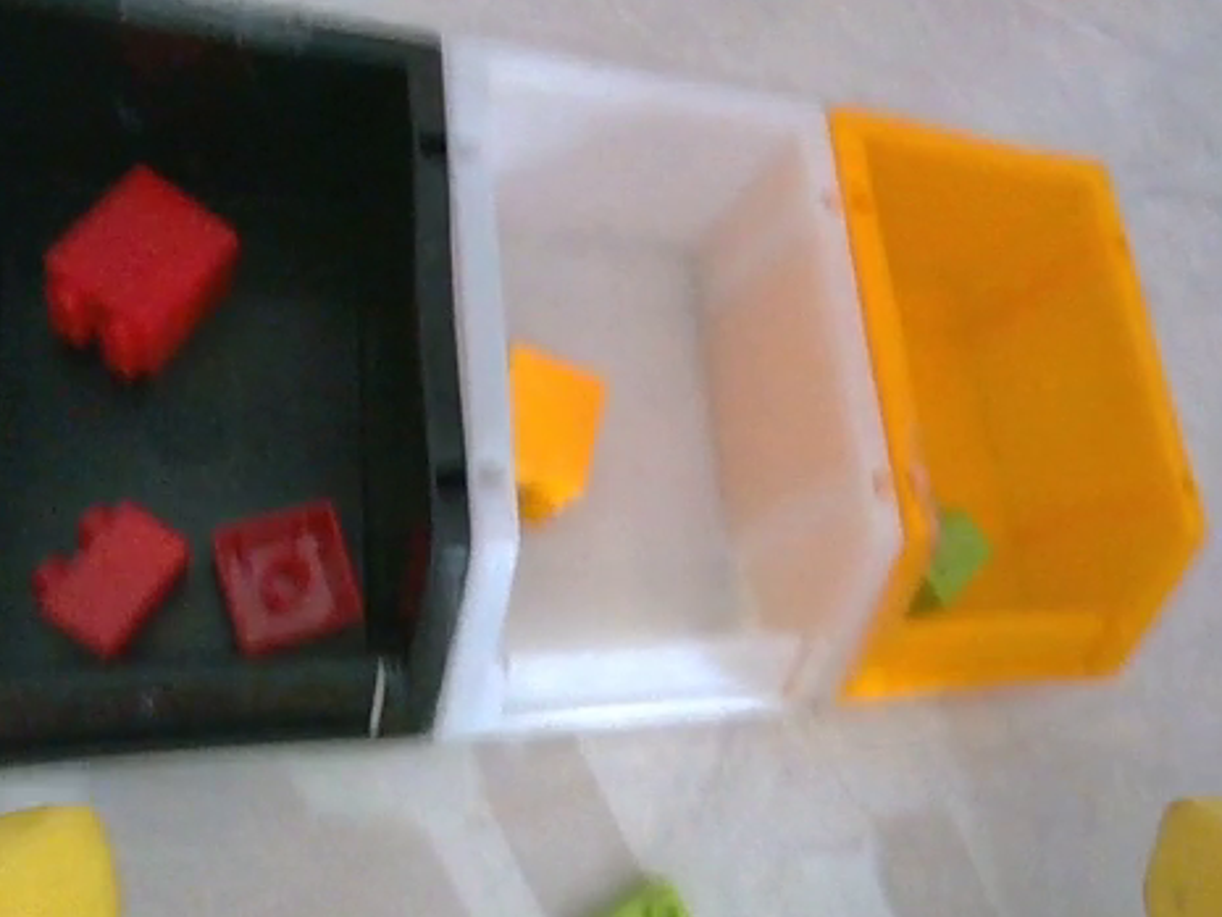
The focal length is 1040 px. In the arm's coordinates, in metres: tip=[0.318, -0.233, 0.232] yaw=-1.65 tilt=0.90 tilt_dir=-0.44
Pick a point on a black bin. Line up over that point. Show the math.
Black bin: at (321, 229)
Spot straight below the gripper: (305, 861)
Error right in the picture ≈ -0.015 m
Error up in the picture ≈ 0.187 m
Picture right, in the arm's axes = (cos(yaw), sin(yaw)) = (cos(-1.65), sin(-1.65)) = (-0.079, -0.997)
Picture up, in the arm's axes = (-sin(yaw), cos(yaw)) = (0.997, -0.079)
Move = error right * picture right + error up * picture up = -0.015 * (-0.079, -0.997) + 0.187 * (0.997, -0.079) = (0.188, 0.000) m
Goal = tip + move = (0.318, -0.233) + (0.188, 0.000) = (0.506, -0.233) m
Distance to move = sqrt(0.188^2 + 0.000^2) = 0.188 m
Already lined up (within 0.02 m)? 0.188 >= 0.02, so no
